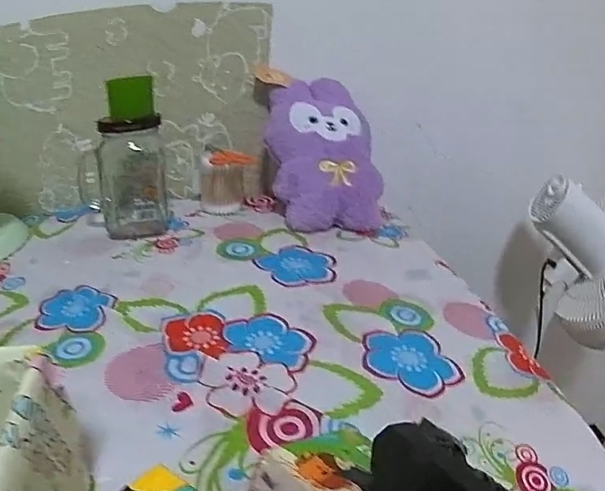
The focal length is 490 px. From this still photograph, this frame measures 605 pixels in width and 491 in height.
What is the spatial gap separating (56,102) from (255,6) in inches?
11.51

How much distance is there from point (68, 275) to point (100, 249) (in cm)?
6.6

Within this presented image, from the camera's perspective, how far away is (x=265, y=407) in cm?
30.2

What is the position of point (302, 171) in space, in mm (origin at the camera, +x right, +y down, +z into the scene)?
(2, -89, 582)

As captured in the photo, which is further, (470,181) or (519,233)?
(519,233)

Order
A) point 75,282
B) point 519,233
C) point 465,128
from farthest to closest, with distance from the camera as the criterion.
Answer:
1. point 519,233
2. point 465,128
3. point 75,282

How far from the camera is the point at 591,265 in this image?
27.10 inches

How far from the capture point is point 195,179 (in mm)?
683

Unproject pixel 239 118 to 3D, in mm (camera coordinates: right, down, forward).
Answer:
(-80, -180, 667)

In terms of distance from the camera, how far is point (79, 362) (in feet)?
1.07

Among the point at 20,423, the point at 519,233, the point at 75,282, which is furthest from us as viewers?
the point at 519,233

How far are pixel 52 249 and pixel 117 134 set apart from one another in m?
0.15

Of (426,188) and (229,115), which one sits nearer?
(229,115)

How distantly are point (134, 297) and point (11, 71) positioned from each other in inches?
15.66

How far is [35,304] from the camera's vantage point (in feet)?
1.32

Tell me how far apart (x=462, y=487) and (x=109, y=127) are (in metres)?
0.51

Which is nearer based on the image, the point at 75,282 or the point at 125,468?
the point at 125,468

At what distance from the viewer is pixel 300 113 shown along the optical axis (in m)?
0.60

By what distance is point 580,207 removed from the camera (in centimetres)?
65.5

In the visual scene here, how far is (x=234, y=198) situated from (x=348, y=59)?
266mm

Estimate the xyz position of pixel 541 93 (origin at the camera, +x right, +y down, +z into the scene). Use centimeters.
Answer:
(41.6, -29.1, 76.0)

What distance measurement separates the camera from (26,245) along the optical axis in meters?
0.53

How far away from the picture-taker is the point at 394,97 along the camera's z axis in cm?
70.9
